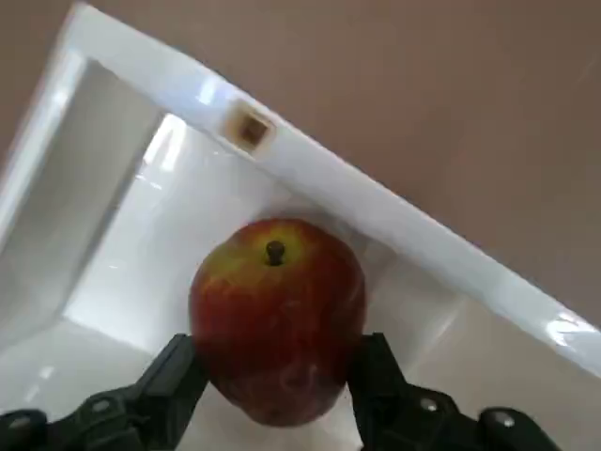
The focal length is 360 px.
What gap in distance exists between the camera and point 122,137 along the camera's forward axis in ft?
0.50

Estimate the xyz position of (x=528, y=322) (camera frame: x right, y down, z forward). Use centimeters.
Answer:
(5.9, 2.5, 9.5)

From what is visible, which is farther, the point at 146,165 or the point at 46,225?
the point at 146,165

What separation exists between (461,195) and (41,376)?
0.22 meters

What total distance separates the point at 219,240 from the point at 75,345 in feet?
0.28

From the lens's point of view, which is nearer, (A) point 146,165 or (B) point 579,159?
(A) point 146,165

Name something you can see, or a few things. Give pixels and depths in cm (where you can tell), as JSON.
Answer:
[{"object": "red apple", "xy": [277, 315]}, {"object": "white box", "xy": [310, 160], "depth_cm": 7.7}]

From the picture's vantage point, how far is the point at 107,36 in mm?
95

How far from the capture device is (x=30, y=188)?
0.387ft

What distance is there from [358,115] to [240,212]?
7.7cm

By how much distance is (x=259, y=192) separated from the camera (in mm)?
186

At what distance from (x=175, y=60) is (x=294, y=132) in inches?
1.12

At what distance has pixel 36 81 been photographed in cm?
16.3

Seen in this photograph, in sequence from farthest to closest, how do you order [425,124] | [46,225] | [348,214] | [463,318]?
1. [463,318]
2. [425,124]
3. [46,225]
4. [348,214]

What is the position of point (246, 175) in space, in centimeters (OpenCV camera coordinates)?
(-2.9, -2.7, 18.3)

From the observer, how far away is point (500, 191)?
0.664ft

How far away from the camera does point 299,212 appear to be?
190 mm

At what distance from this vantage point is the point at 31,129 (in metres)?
0.11
